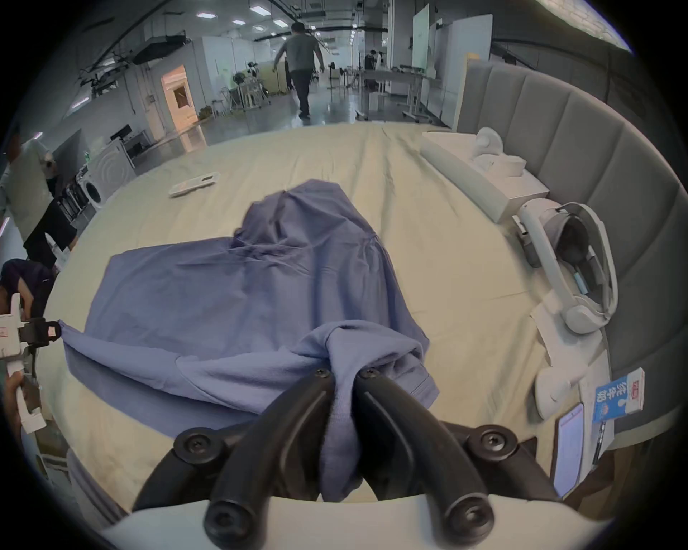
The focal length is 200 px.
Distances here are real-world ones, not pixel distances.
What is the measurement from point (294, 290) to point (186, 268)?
0.195 m

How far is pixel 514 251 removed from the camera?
0.269 metres

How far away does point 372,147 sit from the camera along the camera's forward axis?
47.9cm

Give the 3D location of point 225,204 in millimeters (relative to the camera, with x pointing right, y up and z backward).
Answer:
(-239, 141, -352)

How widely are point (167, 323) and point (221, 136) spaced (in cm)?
383.5

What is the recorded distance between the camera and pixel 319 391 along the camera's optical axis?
72 millimetres

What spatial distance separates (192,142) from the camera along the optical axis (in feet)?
8.892

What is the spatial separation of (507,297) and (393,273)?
0.568 feet

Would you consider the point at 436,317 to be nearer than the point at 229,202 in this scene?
Yes

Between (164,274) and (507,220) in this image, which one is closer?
(164,274)

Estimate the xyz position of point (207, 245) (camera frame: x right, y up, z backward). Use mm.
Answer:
(-225, 48, -286)

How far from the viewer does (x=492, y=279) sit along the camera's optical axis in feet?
0.791

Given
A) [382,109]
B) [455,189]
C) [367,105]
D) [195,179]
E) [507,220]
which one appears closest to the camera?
[507,220]

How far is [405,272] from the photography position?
0.251m

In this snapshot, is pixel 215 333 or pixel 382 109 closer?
pixel 215 333

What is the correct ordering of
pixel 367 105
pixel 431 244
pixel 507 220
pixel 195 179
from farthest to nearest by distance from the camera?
pixel 367 105, pixel 195 179, pixel 507 220, pixel 431 244

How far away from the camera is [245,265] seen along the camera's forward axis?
0.255 meters

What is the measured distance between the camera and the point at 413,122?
7.463 ft

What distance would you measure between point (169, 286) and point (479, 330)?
44.0 cm

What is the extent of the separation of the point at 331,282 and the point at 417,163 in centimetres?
38.2

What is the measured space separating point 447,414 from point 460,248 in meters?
0.226

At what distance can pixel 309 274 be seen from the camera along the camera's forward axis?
250mm

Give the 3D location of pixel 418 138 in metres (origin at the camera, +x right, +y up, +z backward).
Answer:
(0.243, 0.445, -0.541)
